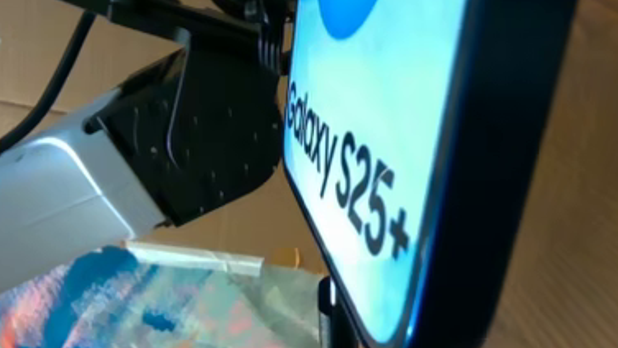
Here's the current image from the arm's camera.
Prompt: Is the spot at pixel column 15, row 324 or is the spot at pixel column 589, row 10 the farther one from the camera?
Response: spot at pixel column 15, row 324

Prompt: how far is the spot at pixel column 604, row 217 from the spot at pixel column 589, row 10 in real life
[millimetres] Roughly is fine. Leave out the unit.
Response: 130

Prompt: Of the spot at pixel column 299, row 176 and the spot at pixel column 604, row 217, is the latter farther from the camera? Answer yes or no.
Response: yes

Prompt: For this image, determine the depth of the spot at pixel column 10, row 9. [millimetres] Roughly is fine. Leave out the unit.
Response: 774

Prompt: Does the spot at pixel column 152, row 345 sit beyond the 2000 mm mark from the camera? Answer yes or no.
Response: no

